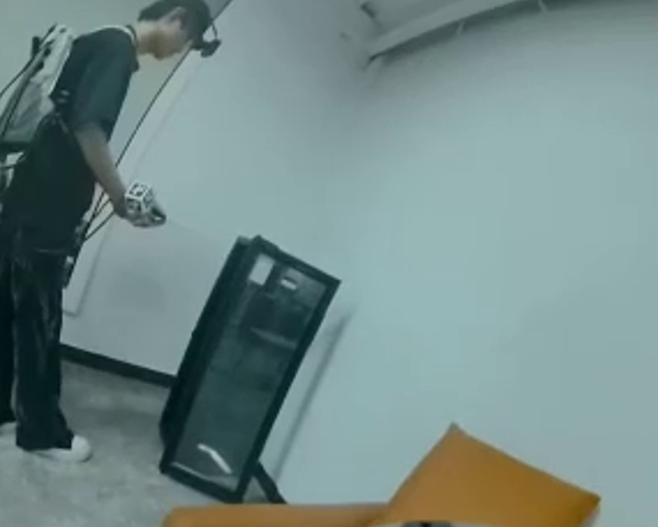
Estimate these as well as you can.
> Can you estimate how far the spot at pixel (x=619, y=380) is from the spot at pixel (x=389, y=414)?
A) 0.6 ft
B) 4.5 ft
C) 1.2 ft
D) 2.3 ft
D)
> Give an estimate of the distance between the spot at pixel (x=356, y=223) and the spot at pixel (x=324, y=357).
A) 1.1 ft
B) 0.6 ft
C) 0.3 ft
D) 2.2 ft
D)
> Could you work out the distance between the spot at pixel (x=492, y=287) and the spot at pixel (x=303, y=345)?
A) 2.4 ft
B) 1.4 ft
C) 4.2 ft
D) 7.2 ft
A)
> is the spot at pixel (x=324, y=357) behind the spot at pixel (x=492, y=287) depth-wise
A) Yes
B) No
A)
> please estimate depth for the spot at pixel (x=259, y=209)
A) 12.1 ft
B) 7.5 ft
B)
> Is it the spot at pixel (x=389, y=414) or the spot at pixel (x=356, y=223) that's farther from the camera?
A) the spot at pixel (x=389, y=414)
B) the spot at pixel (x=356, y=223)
B)
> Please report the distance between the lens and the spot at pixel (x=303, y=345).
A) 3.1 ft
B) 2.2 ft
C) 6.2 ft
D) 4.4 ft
D)
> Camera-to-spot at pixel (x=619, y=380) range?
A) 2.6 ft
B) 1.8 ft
B)
